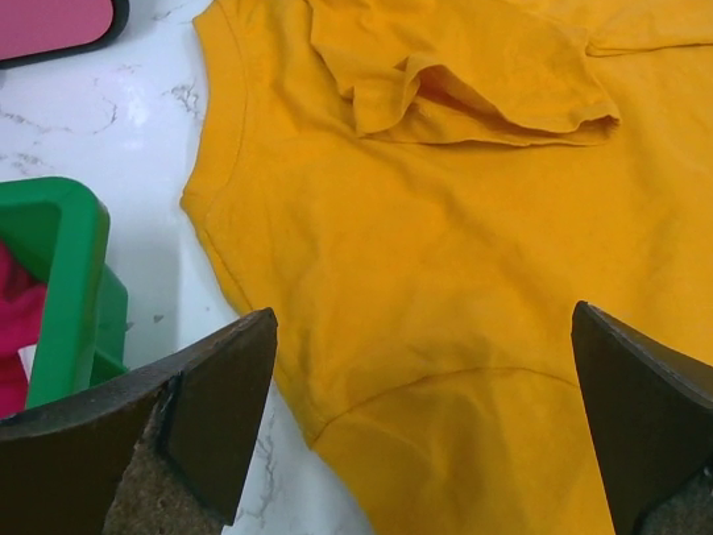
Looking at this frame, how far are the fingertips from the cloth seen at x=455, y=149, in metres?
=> I estimate 0.145 metres.
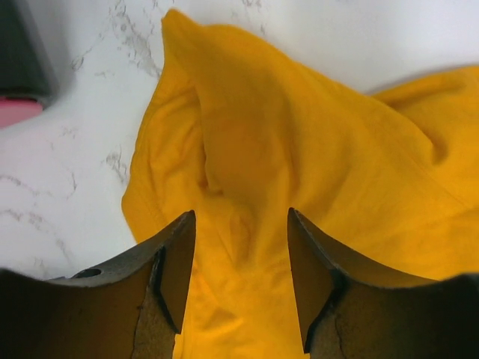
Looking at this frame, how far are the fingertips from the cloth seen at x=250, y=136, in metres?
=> I estimate 0.053 metres.
